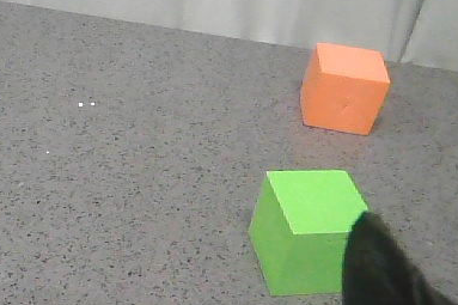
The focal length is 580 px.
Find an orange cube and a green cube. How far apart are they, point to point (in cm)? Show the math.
Orange cube: at (346, 86), depth ≈ 53.3 cm
Green cube: at (309, 209), depth ≈ 38.4 cm
Difference across the image ≈ 12.1 cm
Depth difference = 53.3 - 38.4 = 14.9 cm
Straight-line distance = √(difference across the image² + depth difference²) = √(12.1² + 14.9²) = 19.2 cm
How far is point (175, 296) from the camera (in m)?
0.40
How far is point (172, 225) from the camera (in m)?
0.45
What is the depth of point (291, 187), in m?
0.40
